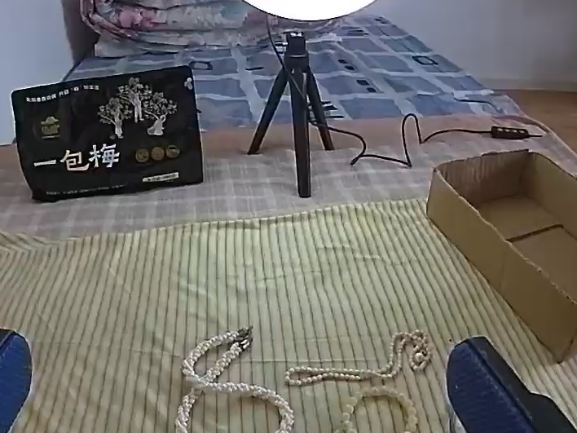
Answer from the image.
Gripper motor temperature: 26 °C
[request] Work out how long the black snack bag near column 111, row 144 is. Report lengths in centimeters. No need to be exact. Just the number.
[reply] 24
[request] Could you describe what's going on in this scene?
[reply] Beaded jewelry is laid out on a striped cloth, with an open cardboard box to the right. Behind it are a black package with Chinese writing and a small tripod under a bright light. Patterned fabrics cover the area in the background.
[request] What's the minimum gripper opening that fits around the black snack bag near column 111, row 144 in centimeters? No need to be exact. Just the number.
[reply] 15
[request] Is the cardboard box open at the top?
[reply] Yes, the cardboard box is open at the top.
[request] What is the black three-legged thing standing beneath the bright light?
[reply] A small tripod stand.
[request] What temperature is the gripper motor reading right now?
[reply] The gripper motor is reading 26 °C.
